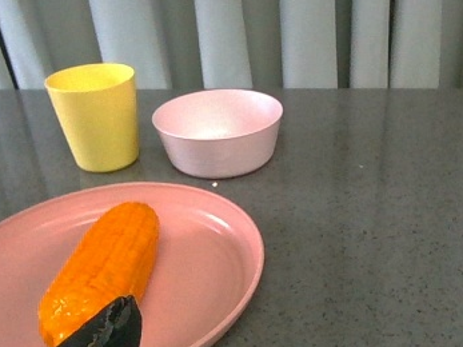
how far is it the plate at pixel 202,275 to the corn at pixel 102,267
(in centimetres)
roughly 7.6 cm
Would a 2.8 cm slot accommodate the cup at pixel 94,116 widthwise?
no
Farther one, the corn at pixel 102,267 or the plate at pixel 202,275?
the plate
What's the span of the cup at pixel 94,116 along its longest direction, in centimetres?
roughly 10.5 cm
